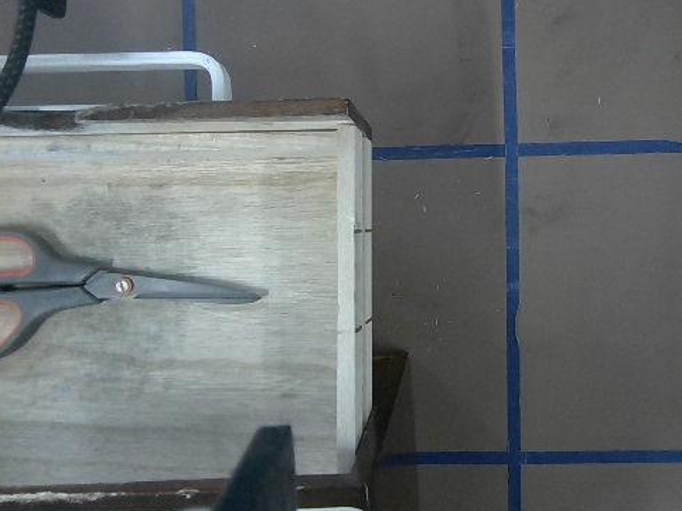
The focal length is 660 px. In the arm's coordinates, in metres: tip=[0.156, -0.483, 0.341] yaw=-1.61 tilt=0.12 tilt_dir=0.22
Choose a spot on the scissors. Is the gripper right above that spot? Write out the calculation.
Scissors: pixel (33, 283)
Going straight down, the gripper lands at: (474, 279)
Error right in the picture ≈ -0.262 m
Error up in the picture ≈ 0.017 m
Picture right, in the arm's axes = (cos(yaw), sin(yaw)) = (cos(-1.61), sin(-1.61)) = (-0.039, -0.999)
Picture up, in the arm's axes = (-sin(yaw), cos(yaw)) = (0.999, -0.039)
Move = error right × picture right + error up × picture up = -0.262 × (-0.039, -0.999) + 0.017 × (0.999, -0.039) = (0.027, 0.261) m
New position = tip + move = (0.156, -0.483) + (0.027, 0.261) = (0.183, -0.222) m
Distance to move = √(0.027² + 0.261²) = 0.262 m
Lined up (within 0.02 m)? 0.262 ≥ 0.02, so no
